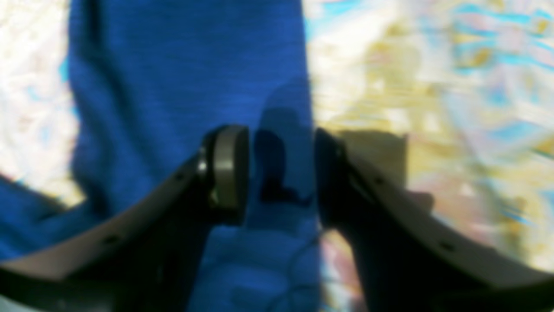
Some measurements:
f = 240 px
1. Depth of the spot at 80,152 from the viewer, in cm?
The estimated depth of the spot at 80,152 from the camera is 16.2 cm.
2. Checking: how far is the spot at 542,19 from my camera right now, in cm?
In this image, the depth of the spot at 542,19 is roughly 11.3 cm.
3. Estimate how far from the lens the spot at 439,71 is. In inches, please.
The spot at 439,71 has a depth from the camera of 4.8 in.
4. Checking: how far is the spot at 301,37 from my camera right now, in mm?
The spot at 301,37 sits 133 mm from the camera.
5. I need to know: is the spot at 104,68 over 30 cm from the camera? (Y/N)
N
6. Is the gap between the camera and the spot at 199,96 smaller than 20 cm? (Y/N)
Y
